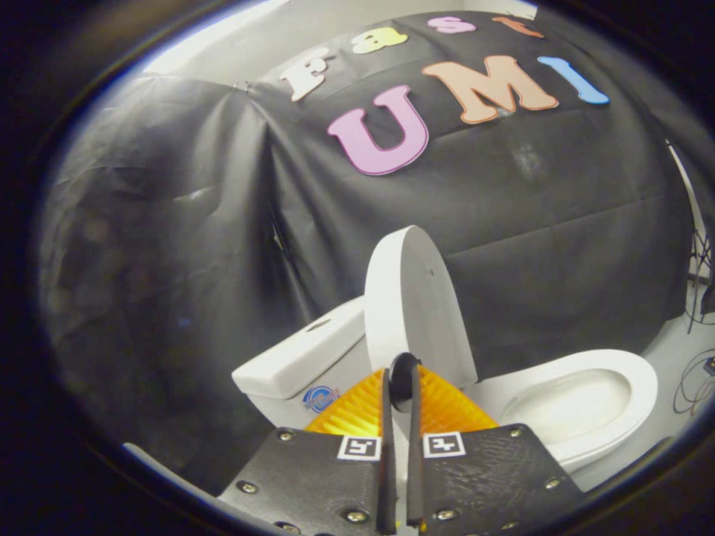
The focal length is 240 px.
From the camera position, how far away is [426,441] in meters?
0.06

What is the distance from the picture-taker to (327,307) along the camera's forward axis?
28.55 inches

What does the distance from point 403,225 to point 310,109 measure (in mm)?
637

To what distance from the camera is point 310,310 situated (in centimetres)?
69.7

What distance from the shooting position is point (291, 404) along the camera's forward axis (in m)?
0.21

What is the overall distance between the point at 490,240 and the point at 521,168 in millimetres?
262

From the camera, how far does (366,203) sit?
29.78 inches

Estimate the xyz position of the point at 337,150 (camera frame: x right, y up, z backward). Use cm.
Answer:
(-8.5, 45.8, -75.0)

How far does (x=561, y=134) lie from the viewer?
403 millimetres

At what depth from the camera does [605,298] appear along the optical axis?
0.43 meters

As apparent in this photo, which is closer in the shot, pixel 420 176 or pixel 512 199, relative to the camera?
pixel 512 199

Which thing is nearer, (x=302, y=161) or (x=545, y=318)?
(x=545, y=318)

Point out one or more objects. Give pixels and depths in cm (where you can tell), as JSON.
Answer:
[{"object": "white toilet lid", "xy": [413, 298]}, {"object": "tank", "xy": [299, 357], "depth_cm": 23.7}, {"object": "thin stand", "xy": [697, 260]}]

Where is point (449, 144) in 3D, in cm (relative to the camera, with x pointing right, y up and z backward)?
(24.4, 41.3, -58.3)

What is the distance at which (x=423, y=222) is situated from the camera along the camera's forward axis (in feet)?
2.24

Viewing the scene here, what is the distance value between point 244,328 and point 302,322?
0.17 m

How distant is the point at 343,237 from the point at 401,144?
1.259ft
